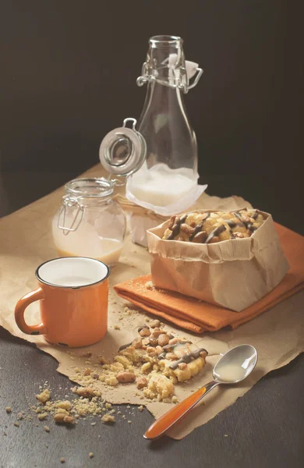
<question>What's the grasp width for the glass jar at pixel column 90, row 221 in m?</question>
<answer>0.083 m.</answer>
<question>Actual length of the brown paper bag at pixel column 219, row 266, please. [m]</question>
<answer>0.142 m.</answer>
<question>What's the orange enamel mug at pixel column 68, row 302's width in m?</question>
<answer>0.083 m.</answer>
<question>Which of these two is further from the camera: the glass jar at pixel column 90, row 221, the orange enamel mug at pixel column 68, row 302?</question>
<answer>The glass jar.</answer>
